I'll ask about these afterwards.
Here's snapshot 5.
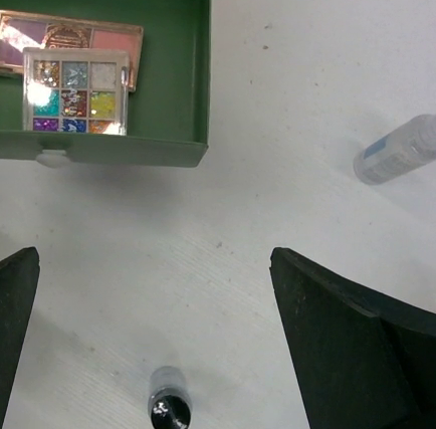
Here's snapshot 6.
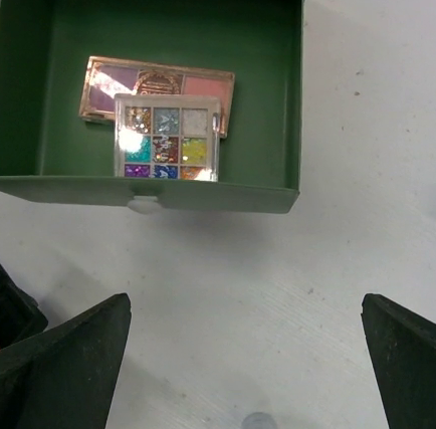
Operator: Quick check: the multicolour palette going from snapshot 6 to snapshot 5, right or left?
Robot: Left.
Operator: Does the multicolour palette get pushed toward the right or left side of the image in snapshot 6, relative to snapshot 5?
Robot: Right.
